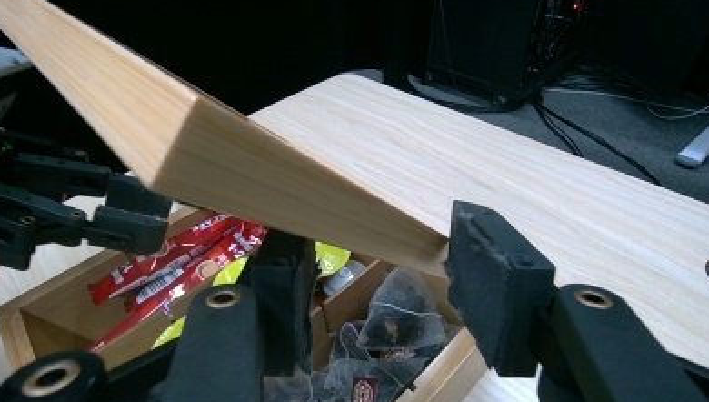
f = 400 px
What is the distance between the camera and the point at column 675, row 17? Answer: 139.5 cm
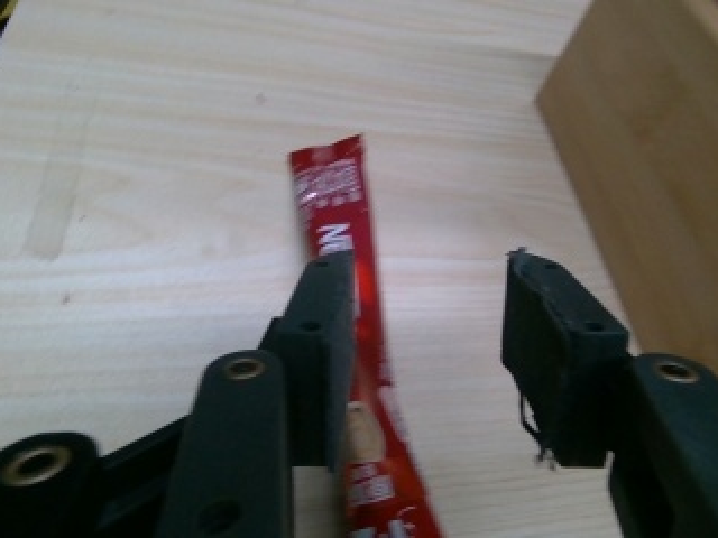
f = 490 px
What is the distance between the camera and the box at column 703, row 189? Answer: 13.6 cm
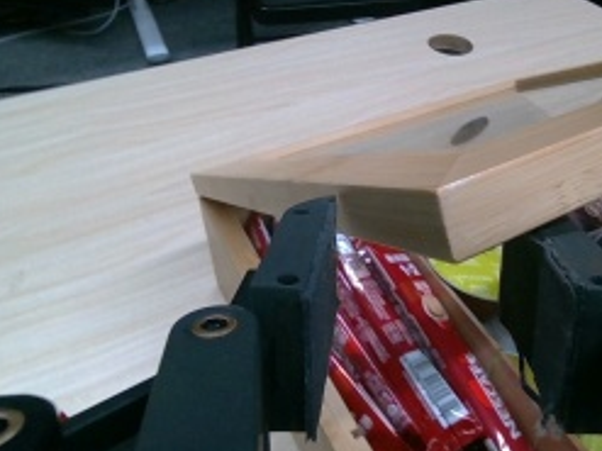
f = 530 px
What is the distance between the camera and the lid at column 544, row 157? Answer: 8.8 cm
